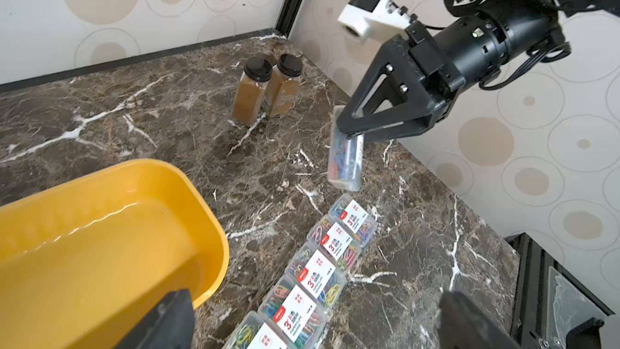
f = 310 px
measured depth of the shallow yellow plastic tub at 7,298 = 11 inches
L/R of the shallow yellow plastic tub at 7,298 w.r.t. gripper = Left
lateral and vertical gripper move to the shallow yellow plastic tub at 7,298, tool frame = 11 inches left, 6 inches down
